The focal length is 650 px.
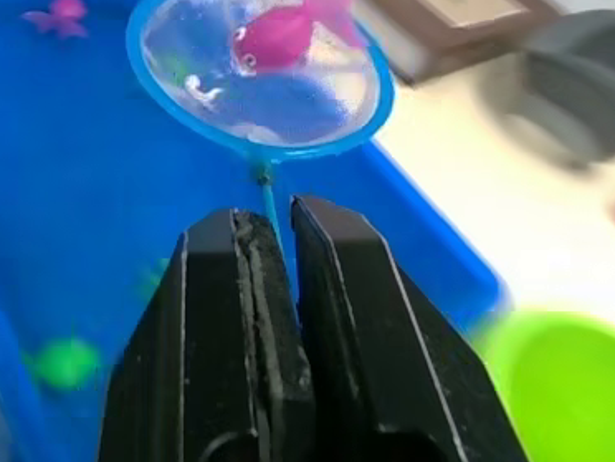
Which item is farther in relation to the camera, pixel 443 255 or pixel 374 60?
pixel 443 255

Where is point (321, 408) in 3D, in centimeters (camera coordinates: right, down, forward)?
(0.1, 1.8, 6.7)

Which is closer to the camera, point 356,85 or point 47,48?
point 356,85

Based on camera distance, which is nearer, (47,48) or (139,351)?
(139,351)

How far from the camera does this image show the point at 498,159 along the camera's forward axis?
49.3cm

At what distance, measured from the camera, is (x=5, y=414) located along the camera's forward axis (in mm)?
153

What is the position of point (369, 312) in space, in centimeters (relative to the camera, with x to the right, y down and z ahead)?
(0.6, 0.8, 6.8)

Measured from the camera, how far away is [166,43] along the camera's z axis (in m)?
0.173

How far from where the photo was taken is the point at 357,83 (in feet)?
0.612

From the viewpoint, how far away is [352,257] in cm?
7.4

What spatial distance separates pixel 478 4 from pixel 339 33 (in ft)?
1.345

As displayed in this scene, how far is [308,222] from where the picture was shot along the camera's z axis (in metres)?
0.082

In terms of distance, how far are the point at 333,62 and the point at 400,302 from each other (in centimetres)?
13.3

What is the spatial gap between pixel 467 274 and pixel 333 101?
0.415ft

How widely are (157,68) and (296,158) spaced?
0.145ft

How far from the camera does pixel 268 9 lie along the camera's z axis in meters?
0.190

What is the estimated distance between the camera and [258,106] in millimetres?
171

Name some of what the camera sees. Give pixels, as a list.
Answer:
- net (262, 81)
